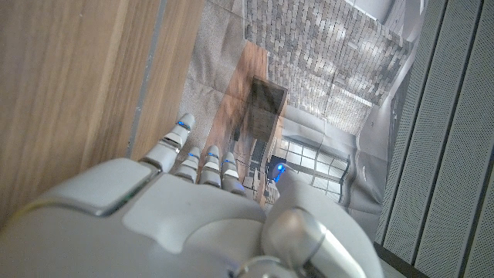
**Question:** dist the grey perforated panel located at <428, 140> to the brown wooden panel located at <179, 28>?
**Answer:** 159.0 cm

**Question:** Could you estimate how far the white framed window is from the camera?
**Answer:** 62.2 cm

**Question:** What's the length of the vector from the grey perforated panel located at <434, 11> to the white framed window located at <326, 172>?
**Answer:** 161.7 cm

